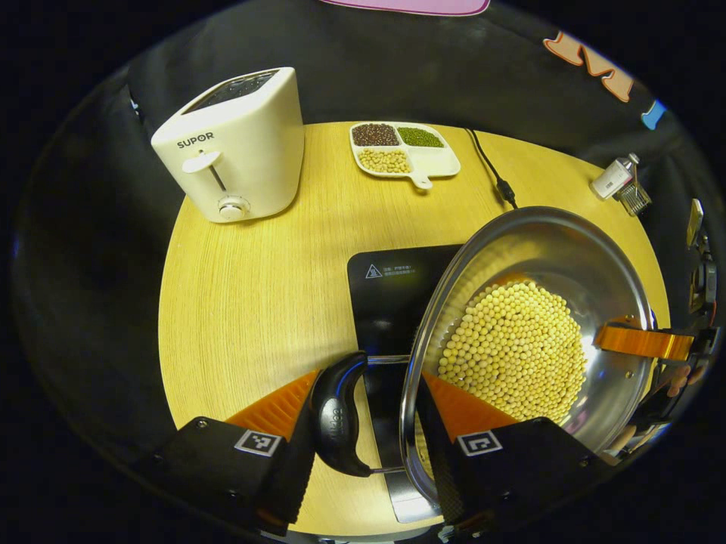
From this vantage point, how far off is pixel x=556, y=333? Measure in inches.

Measured from the camera, pixel x=556, y=333 is 7.7 inches away.

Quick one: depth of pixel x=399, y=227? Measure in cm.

The distance between the lens and pixel x=399, y=227 is 26.7 centimeters.

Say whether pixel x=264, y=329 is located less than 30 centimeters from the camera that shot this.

Yes.

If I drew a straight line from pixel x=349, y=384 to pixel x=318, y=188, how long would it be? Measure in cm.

Between pixel x=349, y=384 and pixel x=318, y=188, the distance is 25.5 centimeters.

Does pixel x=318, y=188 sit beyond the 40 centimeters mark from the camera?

No.

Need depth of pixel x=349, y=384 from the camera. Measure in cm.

Seen from the camera, pixel x=349, y=384 lies at a depth of 12.8 centimeters.

